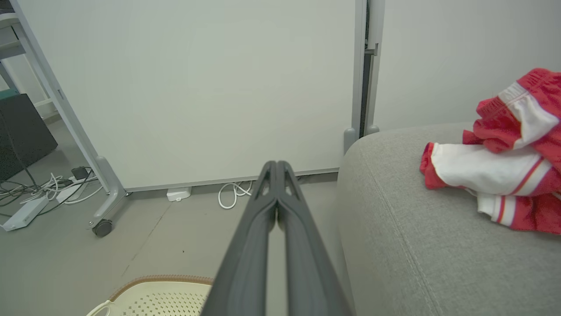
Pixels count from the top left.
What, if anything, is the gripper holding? Nothing
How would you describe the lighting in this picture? The scene is evenly and brightly lit, without harsh shadows.
Pixel (209, 54) from the clothing located at (491, 169), distance? Round it. About 69 centimeters
quick q: pixel (209, 54) farther from cam than the clothing located at (491, 169)? Yes
Depth of pixel (255, 122) from the viewer? Round it. About 75 centimeters
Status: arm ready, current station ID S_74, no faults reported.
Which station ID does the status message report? S_74
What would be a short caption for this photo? Red and white clothes on a grey seat
